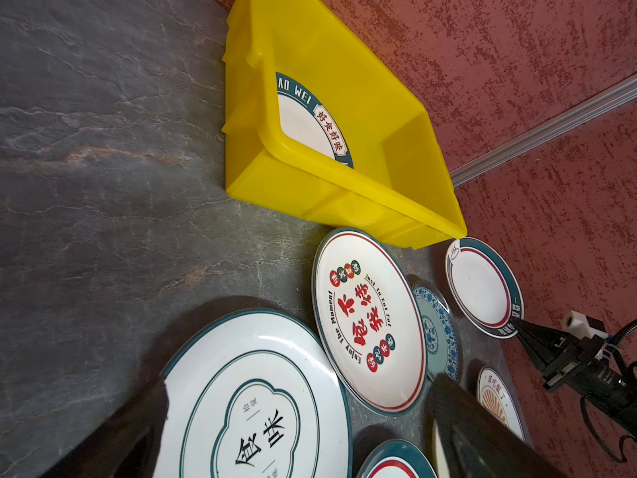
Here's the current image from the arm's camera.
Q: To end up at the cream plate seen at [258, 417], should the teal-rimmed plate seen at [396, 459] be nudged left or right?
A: Left.
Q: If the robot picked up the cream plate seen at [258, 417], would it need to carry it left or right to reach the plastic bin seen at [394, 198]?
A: Right.
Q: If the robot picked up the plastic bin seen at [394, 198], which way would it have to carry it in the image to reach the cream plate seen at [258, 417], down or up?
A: Down.
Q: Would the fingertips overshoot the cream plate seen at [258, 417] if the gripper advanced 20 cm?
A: Yes.
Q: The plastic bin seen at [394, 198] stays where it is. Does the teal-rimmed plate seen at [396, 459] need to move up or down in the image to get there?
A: Up.
